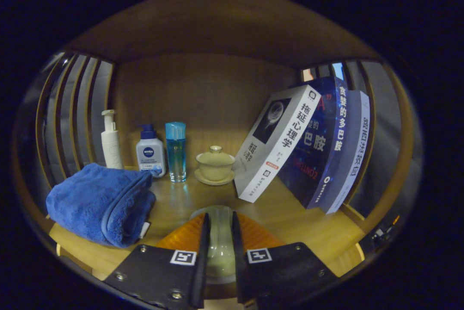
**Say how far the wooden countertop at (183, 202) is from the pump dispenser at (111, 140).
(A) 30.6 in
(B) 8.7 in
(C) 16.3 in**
(B)

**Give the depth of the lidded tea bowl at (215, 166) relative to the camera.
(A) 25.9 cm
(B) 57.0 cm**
(A)

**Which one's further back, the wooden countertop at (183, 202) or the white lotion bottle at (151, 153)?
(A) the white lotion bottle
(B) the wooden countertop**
(A)

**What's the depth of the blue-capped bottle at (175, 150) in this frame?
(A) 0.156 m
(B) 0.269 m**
(B)

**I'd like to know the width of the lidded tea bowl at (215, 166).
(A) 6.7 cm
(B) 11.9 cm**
(A)

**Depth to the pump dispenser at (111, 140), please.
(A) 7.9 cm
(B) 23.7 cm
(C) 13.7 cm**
(B)

